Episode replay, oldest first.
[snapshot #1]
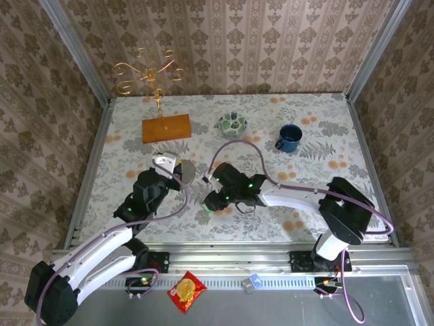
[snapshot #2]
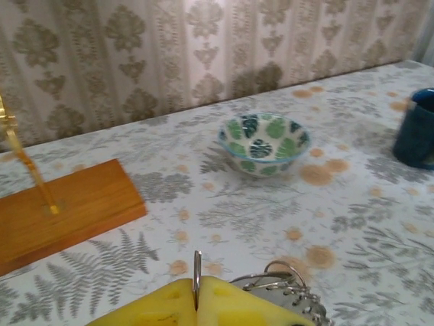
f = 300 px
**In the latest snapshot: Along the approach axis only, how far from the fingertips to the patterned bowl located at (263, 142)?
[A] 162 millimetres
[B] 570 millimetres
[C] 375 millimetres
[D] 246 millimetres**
[C] 375 millimetres

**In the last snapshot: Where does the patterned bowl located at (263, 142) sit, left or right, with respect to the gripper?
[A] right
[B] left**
[A] right

